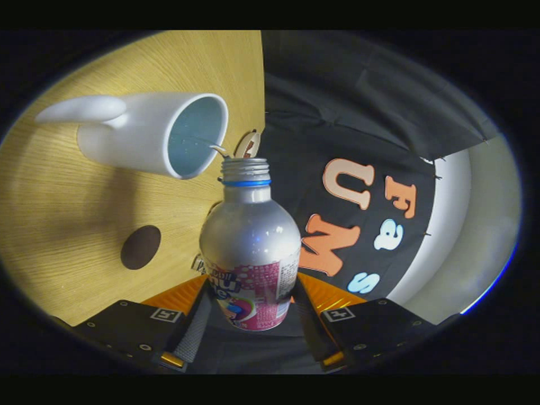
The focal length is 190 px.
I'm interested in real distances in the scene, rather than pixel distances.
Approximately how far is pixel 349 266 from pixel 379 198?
49.3cm

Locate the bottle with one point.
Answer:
[249,247]

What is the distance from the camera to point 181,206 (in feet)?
1.38

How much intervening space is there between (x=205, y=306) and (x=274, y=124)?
1.11 meters

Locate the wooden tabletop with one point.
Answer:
[69, 225]

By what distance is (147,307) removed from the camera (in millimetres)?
58

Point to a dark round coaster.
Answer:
(140,247)

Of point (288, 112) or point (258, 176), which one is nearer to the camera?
point (258, 176)

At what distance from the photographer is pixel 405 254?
2.747 ft

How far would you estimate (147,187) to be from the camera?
25.8cm

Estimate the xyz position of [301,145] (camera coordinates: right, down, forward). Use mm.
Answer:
(178, -405, 953)

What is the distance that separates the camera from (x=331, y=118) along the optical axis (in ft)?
2.91

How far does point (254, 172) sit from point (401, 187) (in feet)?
3.81

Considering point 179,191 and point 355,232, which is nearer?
point 179,191

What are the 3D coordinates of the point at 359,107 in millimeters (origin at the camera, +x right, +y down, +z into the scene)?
(532, -724, 774)

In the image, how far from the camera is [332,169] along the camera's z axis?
0.92m

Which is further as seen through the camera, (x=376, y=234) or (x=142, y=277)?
(x=376, y=234)

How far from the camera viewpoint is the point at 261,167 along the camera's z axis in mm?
101

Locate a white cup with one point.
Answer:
(148, 132)

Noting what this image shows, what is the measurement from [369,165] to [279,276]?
1063 mm

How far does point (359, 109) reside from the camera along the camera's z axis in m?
0.79
